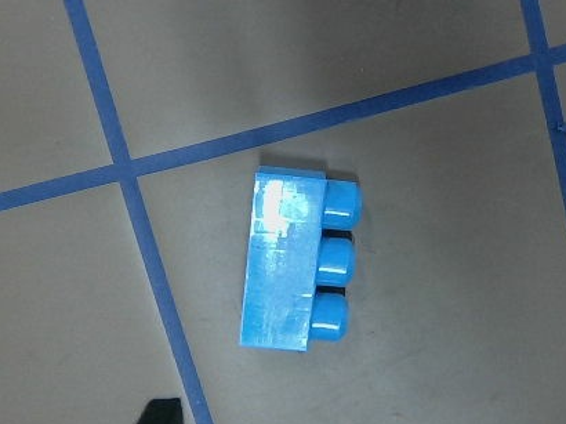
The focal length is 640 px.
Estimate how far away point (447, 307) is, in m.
0.37
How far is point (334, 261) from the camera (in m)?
0.34
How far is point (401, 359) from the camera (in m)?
0.38
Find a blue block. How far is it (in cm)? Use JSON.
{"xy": [297, 203], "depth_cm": 33.2}
